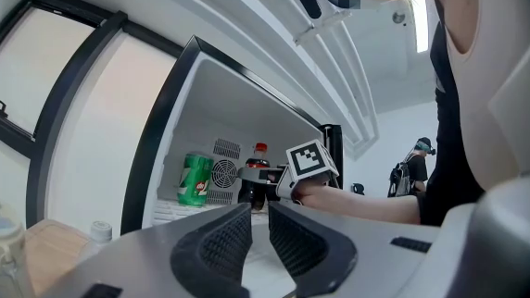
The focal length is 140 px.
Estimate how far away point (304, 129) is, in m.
0.361
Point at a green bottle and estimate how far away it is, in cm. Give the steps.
Position in the image: (195, 178)
Edges: (180, 177), (209, 183)
Apparent span = √((209 − 180)² + (183 − 177)²) = 30 px
Actual span ≈ 6.0 cm
Distance = focal length × actual span ÷ apparent span = 140 × 6.0 ÷ 30 = 28.0 cm
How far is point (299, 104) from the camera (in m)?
1.315
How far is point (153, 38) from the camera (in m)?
0.694
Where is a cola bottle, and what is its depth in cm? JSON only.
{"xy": [254, 192], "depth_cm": 28.7}
